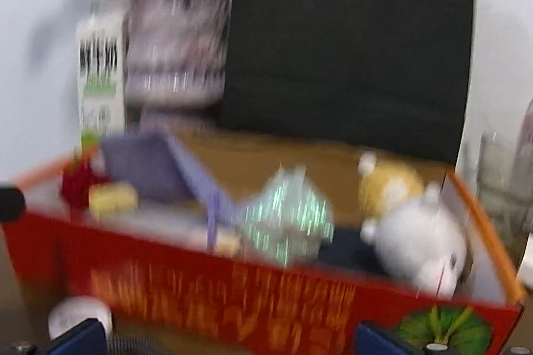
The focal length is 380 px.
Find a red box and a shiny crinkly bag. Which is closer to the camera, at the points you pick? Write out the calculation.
Red box: at (231, 298), depth ≈ 19.3 cm
Shiny crinkly bag: at (290, 216), depth ≈ 23.4 cm
Comparison: 19.3 < 23.4
Closer to the camera: red box
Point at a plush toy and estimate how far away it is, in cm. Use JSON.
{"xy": [421, 231], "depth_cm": 19.3}
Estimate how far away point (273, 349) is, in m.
0.201
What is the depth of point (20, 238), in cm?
23.8
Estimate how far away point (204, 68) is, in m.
0.409
